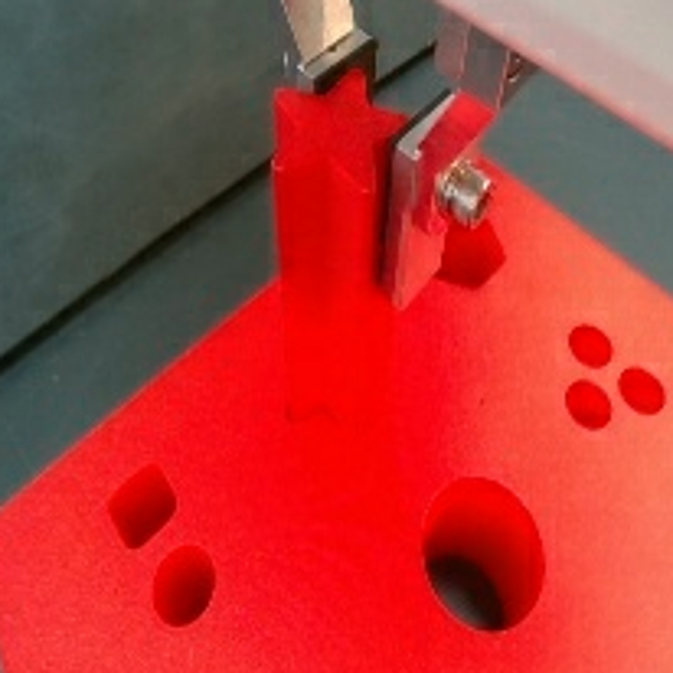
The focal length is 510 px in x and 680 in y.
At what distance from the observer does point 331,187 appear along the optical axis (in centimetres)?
11.3

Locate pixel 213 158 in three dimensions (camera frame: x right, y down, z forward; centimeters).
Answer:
(-6.6, -7.2, 27.7)

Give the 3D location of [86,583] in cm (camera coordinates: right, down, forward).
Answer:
(-7.2, 5.3, 14.6)

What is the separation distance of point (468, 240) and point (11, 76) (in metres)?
0.213

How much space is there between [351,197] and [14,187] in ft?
0.642

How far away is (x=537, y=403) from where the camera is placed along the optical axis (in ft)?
0.562

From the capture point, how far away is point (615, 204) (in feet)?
0.951

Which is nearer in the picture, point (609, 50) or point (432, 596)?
point (609, 50)

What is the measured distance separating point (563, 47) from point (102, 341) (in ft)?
0.765

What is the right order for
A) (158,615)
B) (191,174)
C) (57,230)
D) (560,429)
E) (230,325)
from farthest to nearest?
(191,174) → (57,230) → (230,325) → (560,429) → (158,615)

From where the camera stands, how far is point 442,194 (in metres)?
0.107

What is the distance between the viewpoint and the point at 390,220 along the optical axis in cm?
11.9

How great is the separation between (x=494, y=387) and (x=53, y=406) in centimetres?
19.3

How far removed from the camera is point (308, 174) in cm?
11.5

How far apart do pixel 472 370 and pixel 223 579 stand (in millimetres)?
96

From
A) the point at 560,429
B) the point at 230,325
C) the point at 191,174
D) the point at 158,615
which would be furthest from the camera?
the point at 191,174

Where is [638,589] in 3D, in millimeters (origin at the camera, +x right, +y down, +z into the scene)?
(85, 53, 142)

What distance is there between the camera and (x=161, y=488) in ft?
0.555

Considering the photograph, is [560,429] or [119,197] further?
[119,197]

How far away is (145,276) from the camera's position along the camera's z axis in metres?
0.269

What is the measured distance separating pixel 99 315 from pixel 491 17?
0.765ft

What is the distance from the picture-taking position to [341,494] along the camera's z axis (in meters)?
0.158

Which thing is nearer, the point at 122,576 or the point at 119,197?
the point at 122,576
